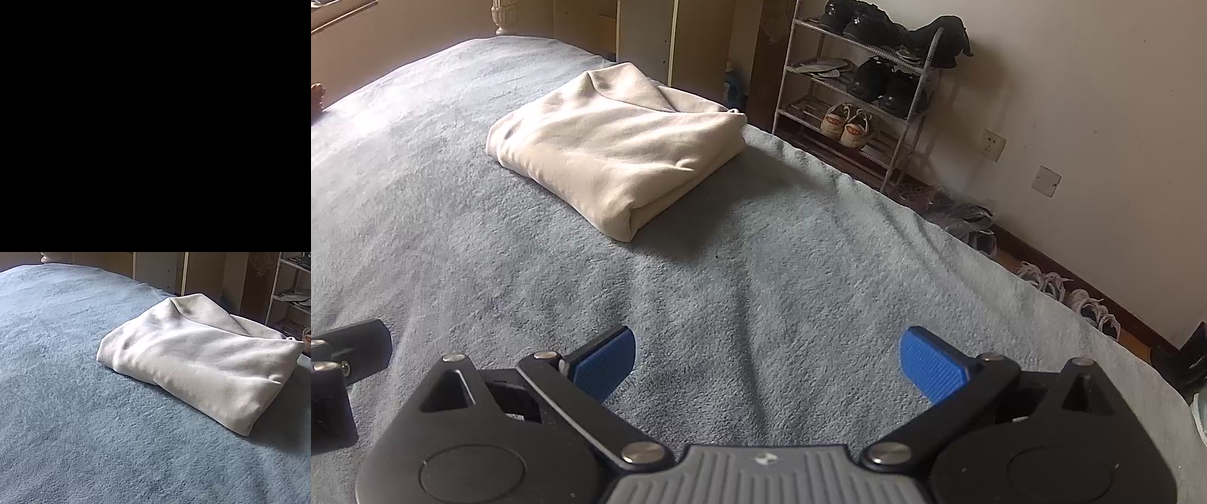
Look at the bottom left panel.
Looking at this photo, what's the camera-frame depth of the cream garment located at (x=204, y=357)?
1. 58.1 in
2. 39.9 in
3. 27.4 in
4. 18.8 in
4
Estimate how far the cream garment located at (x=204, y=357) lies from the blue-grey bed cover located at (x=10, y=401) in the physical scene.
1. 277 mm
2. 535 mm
1
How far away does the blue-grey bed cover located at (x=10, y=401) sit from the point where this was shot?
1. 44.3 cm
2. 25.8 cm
1
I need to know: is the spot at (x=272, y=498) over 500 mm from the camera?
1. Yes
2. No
2
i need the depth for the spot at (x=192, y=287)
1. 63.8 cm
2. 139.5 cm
2
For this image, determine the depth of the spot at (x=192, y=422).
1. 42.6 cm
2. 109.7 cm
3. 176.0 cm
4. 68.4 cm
1
